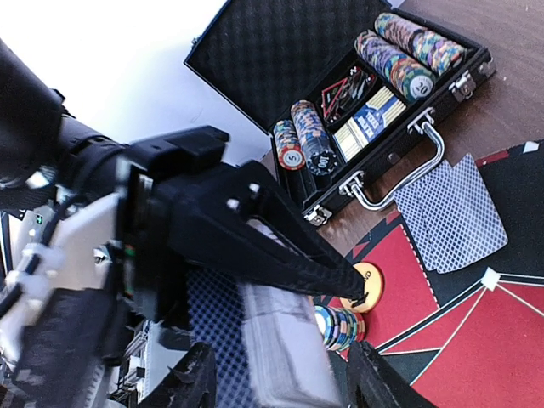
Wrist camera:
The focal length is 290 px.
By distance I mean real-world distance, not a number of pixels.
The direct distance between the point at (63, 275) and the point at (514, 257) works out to 10 inches.
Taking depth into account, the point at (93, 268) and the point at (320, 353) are 3 inches apart.
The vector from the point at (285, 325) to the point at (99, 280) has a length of 3 inches.
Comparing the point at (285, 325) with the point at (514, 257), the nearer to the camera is the point at (285, 325).
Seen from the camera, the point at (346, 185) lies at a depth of 11 inches.
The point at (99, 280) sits 4 inches from the camera.
